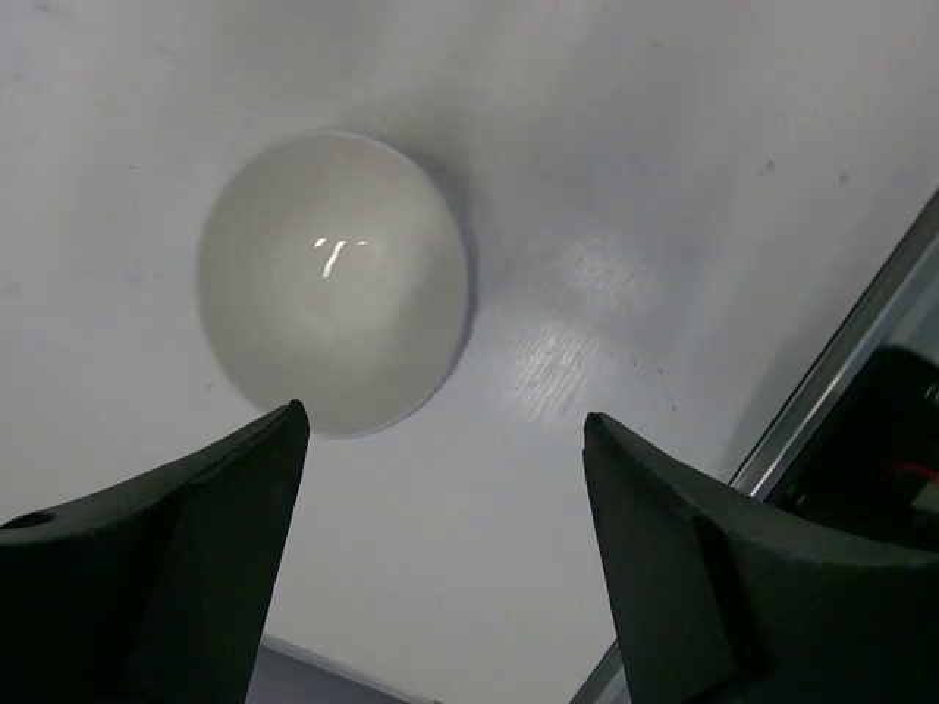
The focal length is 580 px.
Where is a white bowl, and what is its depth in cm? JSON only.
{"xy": [335, 280], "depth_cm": 28.1}
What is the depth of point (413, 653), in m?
0.384
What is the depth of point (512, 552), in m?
0.358
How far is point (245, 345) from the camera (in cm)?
26.2
